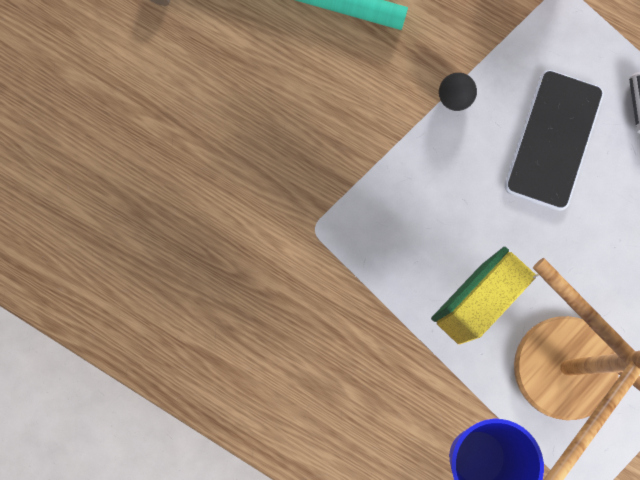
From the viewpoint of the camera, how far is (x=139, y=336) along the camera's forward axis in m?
0.91

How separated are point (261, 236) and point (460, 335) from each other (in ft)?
0.82

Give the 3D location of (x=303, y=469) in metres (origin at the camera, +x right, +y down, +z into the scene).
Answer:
(-0.016, 0.228, 0.887)

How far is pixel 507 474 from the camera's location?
703 millimetres

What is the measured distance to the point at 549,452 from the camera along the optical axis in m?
0.89

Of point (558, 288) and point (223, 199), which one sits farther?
point (223, 199)

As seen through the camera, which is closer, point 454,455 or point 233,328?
point 454,455

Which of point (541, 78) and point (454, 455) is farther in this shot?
point (541, 78)

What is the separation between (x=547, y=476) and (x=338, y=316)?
33.3 cm

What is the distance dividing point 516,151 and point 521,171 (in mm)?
22

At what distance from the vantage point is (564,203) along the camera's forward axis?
92.2cm

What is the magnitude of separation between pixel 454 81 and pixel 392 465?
1.291ft

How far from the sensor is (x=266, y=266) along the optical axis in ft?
3.02

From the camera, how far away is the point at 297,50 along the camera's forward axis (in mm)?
960

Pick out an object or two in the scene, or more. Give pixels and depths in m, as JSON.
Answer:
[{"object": "cup", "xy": [496, 453], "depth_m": 0.724}, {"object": "sponge", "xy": [484, 297], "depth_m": 0.730}]

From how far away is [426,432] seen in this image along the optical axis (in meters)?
0.89

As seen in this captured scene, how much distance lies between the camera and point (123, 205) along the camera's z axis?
0.93 meters

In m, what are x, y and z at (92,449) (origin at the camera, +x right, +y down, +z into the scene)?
(-0.452, 0.416, 1.770)
